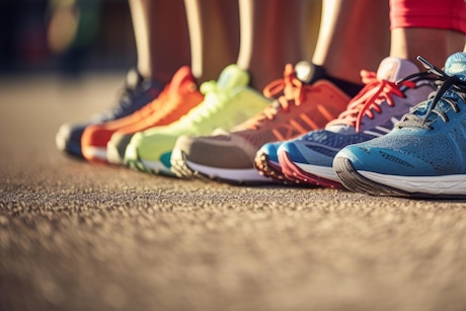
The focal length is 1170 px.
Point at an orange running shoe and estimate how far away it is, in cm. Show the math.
Position in the image: (264, 127)
Opposite edges: (179, 171), (333, 84)
Apparent size = √((333 − 179)² + (171 − 84)²) = 177 px
Actual size ≈ 21.3 cm
Depth = focal length × actual size ÷ apparent size = 1170 × 21.3 ÷ 177 = 140.8 cm
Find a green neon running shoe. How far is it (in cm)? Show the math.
Position in the image: (198, 121)
Opposite edges: (128, 165), (250, 87)
Apparent size = √((250 − 128)² + (165 − 87)²) = 145 px
Actual size ≈ 18.6 cm
Depth = focal length × actual size ÷ apparent size = 1170 × 18.6 ÷ 145 = 150.1 cm
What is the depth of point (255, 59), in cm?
154.5
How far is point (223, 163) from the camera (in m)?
1.367
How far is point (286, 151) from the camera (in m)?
1.283
